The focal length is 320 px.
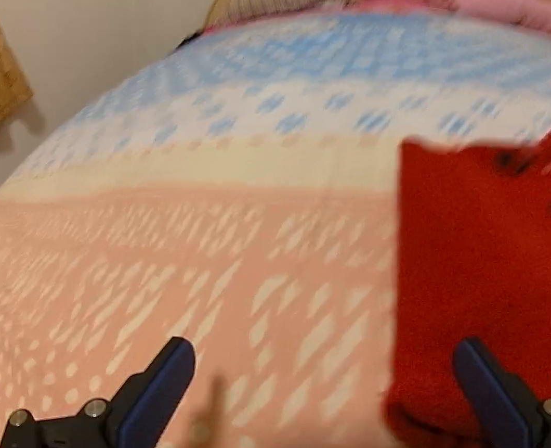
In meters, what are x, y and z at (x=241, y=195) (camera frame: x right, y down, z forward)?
(-0.024, -0.020, 0.222)

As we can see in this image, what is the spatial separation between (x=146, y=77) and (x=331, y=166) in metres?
0.739

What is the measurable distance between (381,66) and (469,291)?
15.35 inches

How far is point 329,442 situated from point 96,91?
6.389 feet

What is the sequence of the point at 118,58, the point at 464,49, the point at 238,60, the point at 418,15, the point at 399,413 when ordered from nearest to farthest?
1. the point at 399,413
2. the point at 464,49
3. the point at 238,60
4. the point at 418,15
5. the point at 118,58

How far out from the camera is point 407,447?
0.088 m

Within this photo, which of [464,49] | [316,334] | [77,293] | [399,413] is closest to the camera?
[399,413]

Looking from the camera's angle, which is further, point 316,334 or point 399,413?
point 316,334

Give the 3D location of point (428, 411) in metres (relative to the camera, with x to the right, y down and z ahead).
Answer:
(0.052, 0.066, 0.089)

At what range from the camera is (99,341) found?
160mm

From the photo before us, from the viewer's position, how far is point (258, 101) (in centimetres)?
34.7

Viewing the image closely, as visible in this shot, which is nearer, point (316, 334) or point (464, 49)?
point (316, 334)

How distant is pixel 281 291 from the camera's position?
0.157 m

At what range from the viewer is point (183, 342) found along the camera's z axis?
0.103 meters

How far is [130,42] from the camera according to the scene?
1.644 meters

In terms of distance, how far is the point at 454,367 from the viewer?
0.089 meters

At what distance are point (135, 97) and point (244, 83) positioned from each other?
11.08 inches

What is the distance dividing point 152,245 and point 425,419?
0.624ft

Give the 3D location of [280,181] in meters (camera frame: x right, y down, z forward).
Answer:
(0.003, -0.030, 0.226)

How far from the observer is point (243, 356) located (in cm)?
13.5

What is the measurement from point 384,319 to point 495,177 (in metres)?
0.132

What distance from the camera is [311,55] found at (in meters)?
0.500

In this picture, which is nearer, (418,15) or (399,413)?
(399,413)
